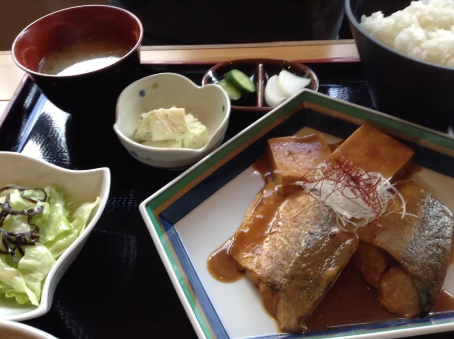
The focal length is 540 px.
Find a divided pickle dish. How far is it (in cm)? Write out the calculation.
Pixel: (257, 79)
Opposite edges: (202, 82), (316, 75)
Size in the image = √((316 − 202)² + (82 − 75)²) = 114 px
Actual size ≈ 9.8 cm
Depth = focal length × actual size ÷ size in the image = 540 × 9.8 ÷ 114 = 46.4 cm
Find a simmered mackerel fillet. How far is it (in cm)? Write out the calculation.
Pixel: (292, 253)
Opposite edges: (272, 182), (303, 331)
Size in the image = √((303 − 272)² + (331 − 182)²) = 152 px
Actual size ≈ 9.6 cm
Depth = focal length × actual size ÷ size in the image = 540 × 9.6 ÷ 152 = 34.1 cm
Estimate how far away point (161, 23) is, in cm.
61.4
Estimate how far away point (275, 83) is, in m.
0.453
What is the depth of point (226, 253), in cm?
35.8
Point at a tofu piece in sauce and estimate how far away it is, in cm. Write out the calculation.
Pixel: (375, 152)
Opposite edges: (342, 143), (410, 160)
Size in the image = √((410 − 342)² + (160 − 143)²) = 70 px
Actual size ≈ 5.0 cm
Depth = focal length × actual size ÷ size in the image = 540 × 5.0 ÷ 70 = 38.6 cm
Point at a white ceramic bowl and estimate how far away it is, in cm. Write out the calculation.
Pixel: (167, 98)
Opposite edges: (116, 119), (230, 111)
Size in the image = √((230 − 116)² + (119 − 111)²) = 114 px
Actual size ≈ 8.9 cm
Depth = focal length × actual size ÷ size in the image = 540 × 8.9 ÷ 114 = 42.2 cm
